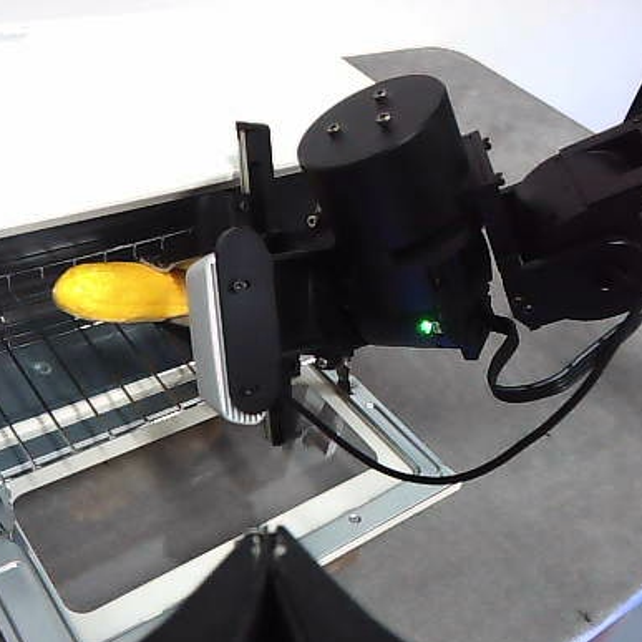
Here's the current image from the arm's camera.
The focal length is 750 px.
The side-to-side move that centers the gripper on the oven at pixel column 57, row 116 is one hundred fourteen millimetres left.
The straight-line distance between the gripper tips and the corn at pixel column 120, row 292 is two hundred seventy-three millimetres.
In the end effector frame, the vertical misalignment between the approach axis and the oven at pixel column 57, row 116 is seventy-one millimetres up.
